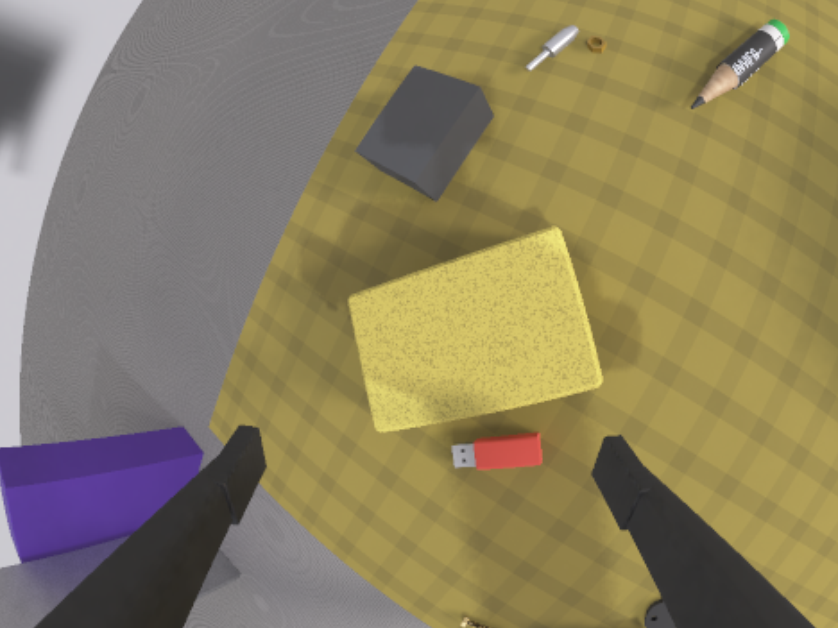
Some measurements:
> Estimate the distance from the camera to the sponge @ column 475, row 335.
About 6.1 inches
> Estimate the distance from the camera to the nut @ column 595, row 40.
About 6.6 inches
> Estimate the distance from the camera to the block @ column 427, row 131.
About 7.0 inches
